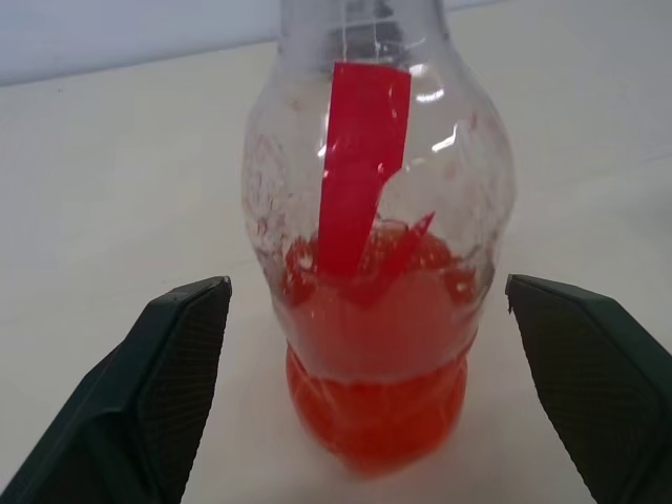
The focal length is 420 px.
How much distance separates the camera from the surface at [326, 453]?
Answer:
5 inches
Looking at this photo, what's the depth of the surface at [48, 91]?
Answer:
15 inches
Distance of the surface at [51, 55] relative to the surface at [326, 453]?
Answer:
18 inches
